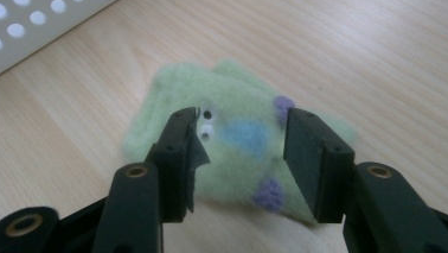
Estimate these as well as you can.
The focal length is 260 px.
The estimated depth of the small purple pom-pom at (x=269, y=196) from the camera is 12.0 cm.
To grasp the small purple pom-pom at (x=269, y=196), the gripper must open about 1.2 cm.
